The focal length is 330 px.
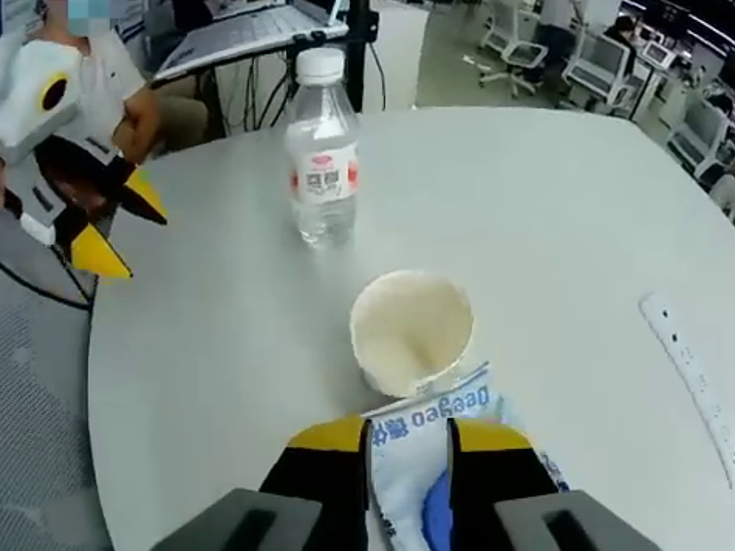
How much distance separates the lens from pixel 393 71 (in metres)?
1.64

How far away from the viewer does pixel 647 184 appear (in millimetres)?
424

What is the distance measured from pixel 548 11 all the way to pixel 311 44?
132.30 inches

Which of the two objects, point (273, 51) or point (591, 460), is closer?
point (591, 460)

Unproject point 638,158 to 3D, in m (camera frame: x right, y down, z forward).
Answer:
(0.568, -0.252, 0.485)

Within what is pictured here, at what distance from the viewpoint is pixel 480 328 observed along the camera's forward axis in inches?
10.11

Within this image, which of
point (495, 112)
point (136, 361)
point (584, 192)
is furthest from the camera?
point (495, 112)

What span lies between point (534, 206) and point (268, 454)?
0.38 m

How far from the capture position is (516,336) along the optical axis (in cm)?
25.2

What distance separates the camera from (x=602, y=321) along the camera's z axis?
10.18 inches

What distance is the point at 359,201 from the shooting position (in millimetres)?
345

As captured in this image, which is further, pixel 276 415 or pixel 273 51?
pixel 273 51

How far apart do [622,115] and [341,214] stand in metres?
3.46

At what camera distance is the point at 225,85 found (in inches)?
58.02

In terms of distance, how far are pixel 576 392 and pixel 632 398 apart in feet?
0.22

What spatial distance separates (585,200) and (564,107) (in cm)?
280.7

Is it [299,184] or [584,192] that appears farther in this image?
[584,192]

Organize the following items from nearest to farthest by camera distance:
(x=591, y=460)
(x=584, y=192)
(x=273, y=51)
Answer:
(x=591, y=460) < (x=273, y=51) < (x=584, y=192)

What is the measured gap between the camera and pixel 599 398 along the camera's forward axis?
21.2cm

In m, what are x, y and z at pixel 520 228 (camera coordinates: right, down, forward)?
(0.168, -0.052, 0.330)

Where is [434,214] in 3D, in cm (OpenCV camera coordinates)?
(7.0, -6.5, 33.7)

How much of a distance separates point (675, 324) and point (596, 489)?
0.23m

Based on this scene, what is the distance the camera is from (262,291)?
0.28 m
